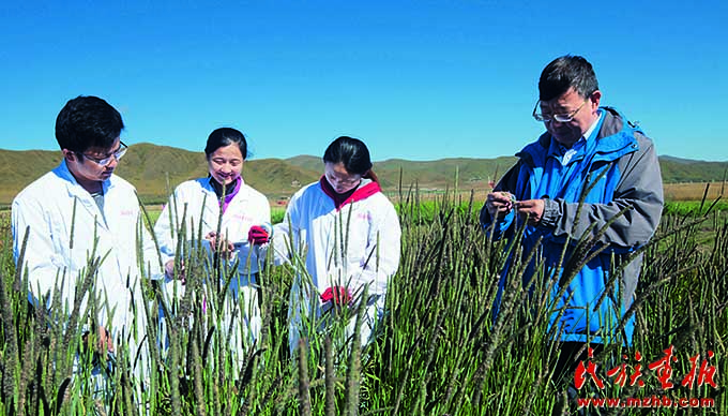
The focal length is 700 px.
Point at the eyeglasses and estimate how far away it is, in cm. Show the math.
Location: (556, 116)
Edge pixels: (533, 116), (586, 103)
Size in pixels = √((586 − 533)² + (116 − 103)²) = 55 px
True size ≈ 17.7 cm
Distance = focal length × true size / size in pixels = 700 × 17.7 / 55 = 225.3 cm
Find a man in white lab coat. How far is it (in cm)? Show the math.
Location: (87, 227)
Edge pixels: (72, 101), (102, 347)
Size in pixels = √((102 − 72)² + (347 − 101)²) = 248 px
True size ≈ 82.7 cm
Distance = focal length × true size / size in pixels = 700 × 82.7 / 248 = 233.4 cm
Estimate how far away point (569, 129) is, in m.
2.310
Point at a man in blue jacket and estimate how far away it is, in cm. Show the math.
Location: (560, 195)
Edge pixels: (571, 56), (594, 343)
Size in pixels = √((594 − 571)² + (343 − 56)²) = 288 px
True size ≈ 92.4 cm
Distance = focal length × true size / size in pixels = 700 × 92.4 / 288 = 224.6 cm
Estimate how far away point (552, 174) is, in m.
2.381
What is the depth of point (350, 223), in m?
2.933
